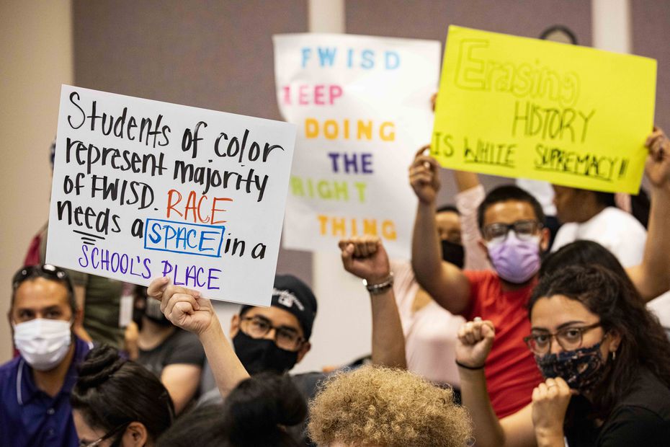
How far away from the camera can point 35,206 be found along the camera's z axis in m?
5.53

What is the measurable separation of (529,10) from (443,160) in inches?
125

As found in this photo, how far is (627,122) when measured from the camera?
3.27 metres

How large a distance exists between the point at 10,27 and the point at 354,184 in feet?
9.08

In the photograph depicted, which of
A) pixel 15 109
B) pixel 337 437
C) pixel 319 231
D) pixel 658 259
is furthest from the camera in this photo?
pixel 15 109

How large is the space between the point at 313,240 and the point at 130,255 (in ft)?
5.51

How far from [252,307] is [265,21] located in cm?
368

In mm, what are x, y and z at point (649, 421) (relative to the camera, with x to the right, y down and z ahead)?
(808, 508, 2312)

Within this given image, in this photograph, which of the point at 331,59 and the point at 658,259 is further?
the point at 331,59

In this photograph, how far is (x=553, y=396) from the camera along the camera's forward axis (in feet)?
7.77

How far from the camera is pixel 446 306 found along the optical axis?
3229 mm

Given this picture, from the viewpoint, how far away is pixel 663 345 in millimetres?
2598

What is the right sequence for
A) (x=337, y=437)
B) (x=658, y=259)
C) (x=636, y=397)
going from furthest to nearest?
(x=658, y=259) → (x=636, y=397) → (x=337, y=437)

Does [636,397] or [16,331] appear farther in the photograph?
[16,331]

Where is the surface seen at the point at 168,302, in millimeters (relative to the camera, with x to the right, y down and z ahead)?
(-394, 186, 2127)

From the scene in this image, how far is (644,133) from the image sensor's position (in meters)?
3.27

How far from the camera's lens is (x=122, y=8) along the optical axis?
612cm

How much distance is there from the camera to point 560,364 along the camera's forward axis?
8.18 ft

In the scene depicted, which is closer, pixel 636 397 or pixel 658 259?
pixel 636 397

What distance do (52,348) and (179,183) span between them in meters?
1.19

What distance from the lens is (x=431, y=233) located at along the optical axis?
3.22m

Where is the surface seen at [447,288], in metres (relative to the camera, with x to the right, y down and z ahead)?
(0.40, 0.23, 3.20)

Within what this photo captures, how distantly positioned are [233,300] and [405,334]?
155cm
